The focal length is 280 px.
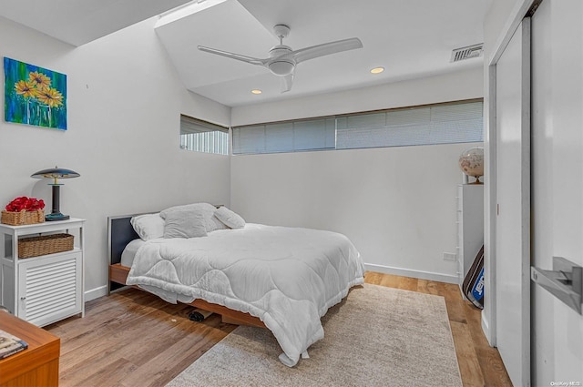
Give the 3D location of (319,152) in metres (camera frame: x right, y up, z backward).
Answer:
(0.44, 0.64, -4.38)

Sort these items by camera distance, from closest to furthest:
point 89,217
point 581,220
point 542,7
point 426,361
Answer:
point 581,220
point 542,7
point 426,361
point 89,217

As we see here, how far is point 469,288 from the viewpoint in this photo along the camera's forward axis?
9.48 feet

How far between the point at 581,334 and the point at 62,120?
12.1 ft

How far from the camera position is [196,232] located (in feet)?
10.6

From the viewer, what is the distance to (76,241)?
2887 mm

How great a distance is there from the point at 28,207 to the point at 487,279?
3.79 meters

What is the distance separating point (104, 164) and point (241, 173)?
7.41 feet

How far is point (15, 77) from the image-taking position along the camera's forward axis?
2404mm

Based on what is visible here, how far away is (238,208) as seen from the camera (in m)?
5.05

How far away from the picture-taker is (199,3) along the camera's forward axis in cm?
294

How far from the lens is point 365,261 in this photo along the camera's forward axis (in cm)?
406

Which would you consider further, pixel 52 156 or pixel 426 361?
pixel 52 156

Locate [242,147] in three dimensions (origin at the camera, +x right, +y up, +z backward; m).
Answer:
(-0.89, 0.85, -5.10)

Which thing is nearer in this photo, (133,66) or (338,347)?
(338,347)

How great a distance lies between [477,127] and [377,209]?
1604mm

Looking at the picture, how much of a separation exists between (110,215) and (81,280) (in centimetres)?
82

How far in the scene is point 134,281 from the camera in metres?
2.82

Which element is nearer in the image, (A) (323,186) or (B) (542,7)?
(B) (542,7)

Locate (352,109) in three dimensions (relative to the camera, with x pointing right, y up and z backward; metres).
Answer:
(0.90, 1.25, -4.15)

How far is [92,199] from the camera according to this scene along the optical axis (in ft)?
9.79

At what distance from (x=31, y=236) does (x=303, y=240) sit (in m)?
2.48

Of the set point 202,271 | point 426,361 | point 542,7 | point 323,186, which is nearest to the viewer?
point 542,7
